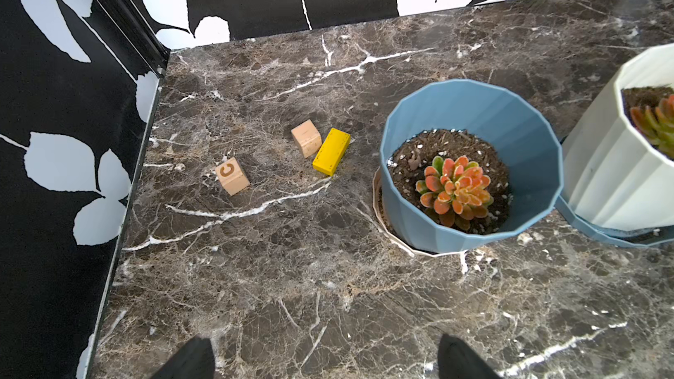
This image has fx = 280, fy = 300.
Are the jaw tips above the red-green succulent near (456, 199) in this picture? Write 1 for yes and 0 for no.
0

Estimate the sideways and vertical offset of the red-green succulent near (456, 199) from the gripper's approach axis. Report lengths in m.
Right by 0.114 m; down by 0.026 m

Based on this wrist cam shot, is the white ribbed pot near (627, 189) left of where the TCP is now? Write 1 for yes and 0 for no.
0

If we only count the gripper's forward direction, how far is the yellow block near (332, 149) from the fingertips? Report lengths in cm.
Approximately 28.8 cm

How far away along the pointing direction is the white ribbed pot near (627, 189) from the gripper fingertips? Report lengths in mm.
Approximately 148 mm

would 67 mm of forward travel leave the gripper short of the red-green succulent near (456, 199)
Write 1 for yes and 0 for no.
1

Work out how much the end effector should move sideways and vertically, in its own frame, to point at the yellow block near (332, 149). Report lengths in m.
Right by 0.011 m; down by 0.031 m

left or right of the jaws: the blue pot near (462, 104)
Right

